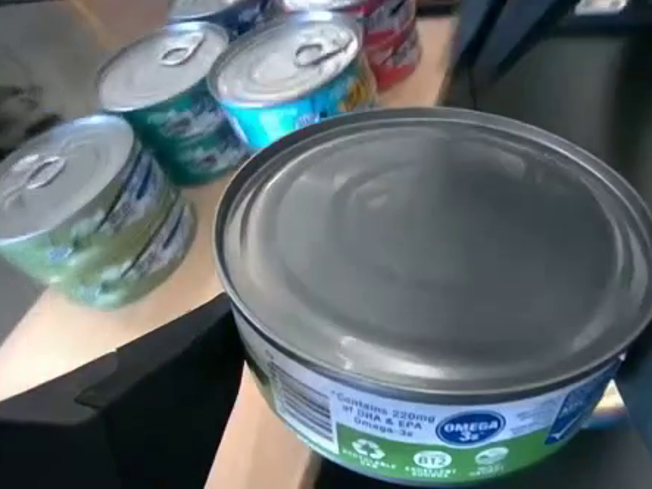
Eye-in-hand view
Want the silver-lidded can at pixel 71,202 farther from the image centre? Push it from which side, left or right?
Right.
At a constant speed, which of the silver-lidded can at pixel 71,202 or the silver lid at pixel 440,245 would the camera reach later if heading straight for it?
The silver-lidded can.
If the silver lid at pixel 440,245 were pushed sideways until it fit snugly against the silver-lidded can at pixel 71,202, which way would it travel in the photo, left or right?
Left.
